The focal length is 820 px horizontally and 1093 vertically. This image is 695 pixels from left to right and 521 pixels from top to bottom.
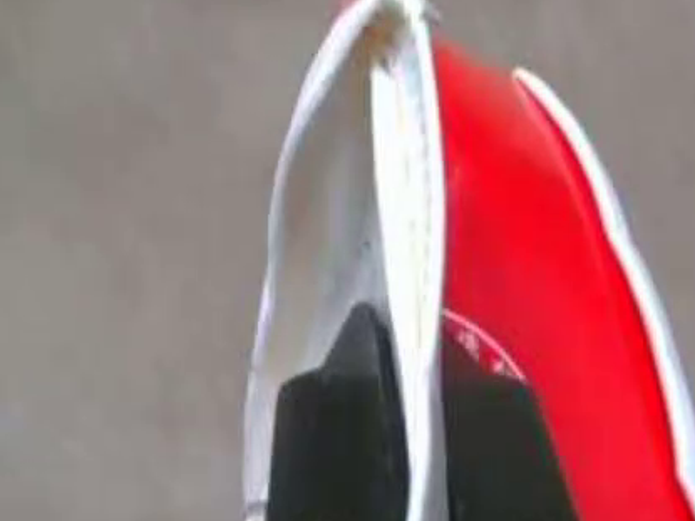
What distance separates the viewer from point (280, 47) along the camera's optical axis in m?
0.540

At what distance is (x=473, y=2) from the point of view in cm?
54.4

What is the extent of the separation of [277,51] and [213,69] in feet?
0.137

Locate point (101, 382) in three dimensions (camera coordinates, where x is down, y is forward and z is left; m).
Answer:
(0.046, 0.405, 0.124)

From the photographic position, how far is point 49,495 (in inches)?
14.65

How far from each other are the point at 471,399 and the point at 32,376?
1.128 ft

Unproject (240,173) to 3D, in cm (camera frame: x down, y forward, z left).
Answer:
(-3.7, 47.8, 6.3)

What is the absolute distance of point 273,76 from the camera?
524 mm

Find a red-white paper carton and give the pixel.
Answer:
(503,262)

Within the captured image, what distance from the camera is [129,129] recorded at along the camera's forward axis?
0.511m

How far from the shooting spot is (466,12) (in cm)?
53.9

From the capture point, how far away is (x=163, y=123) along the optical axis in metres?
0.510

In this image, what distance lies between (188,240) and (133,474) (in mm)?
115

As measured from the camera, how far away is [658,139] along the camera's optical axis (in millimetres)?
456
